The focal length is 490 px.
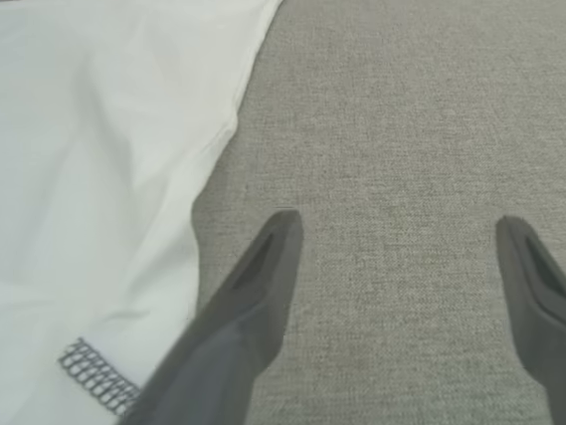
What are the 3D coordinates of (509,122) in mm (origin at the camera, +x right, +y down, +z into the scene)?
(99, -39, 201)

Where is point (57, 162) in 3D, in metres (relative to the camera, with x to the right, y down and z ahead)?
(-0.088, -0.020, 0.216)

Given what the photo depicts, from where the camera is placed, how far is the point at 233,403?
7.7 centimetres

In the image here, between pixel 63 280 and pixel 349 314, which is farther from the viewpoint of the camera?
pixel 63 280

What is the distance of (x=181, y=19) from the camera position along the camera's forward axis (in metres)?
0.303

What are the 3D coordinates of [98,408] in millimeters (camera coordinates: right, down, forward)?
(-42, 46, 129)

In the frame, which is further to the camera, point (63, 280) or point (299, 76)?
point (299, 76)

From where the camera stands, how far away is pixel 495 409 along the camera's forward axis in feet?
0.411

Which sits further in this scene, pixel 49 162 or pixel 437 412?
pixel 49 162

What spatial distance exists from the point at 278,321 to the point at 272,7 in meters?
0.257

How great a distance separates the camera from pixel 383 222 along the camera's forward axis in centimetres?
17.1

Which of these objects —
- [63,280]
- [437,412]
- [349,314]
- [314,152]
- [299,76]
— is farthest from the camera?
[299,76]

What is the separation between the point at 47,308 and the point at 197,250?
48 millimetres

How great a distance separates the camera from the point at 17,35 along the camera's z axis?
307 mm

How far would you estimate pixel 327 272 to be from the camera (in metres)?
0.161

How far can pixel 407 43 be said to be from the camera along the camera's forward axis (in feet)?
0.858

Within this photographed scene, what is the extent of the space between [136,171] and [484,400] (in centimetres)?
15.0

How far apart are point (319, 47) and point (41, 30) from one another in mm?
165

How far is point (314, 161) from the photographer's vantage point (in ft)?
0.648

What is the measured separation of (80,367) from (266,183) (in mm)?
87

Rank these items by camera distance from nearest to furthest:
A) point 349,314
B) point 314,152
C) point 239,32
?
point 349,314 < point 314,152 < point 239,32

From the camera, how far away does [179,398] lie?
7.0 centimetres

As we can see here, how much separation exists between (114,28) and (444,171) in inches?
8.52
